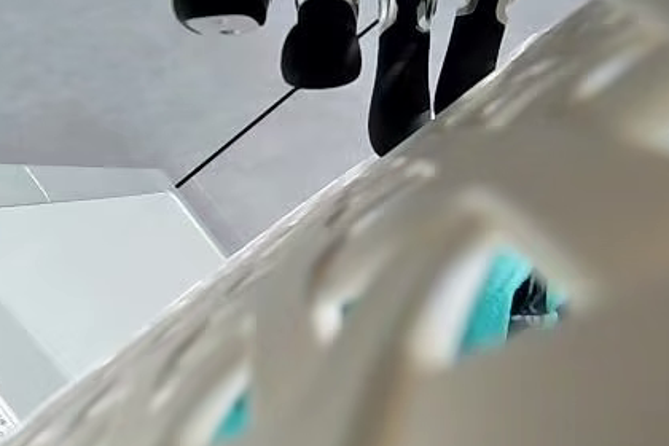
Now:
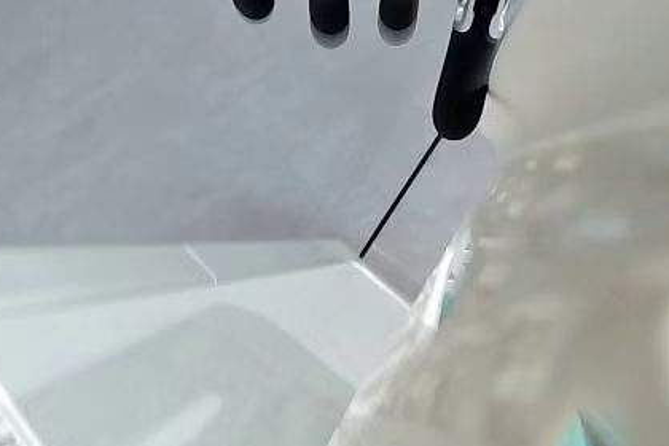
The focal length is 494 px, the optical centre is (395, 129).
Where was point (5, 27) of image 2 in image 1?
out of view
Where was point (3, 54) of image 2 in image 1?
out of view
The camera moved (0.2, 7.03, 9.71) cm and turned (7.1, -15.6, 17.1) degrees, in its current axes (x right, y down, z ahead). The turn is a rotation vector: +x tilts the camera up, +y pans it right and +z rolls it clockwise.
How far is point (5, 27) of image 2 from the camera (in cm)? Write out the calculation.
In image 1: out of view, so can't triangulate
Depth by eye: about 73.6 cm
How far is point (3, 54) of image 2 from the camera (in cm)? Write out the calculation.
In image 1: out of view, so can't triangulate
Depth by eye: about 72.2 cm
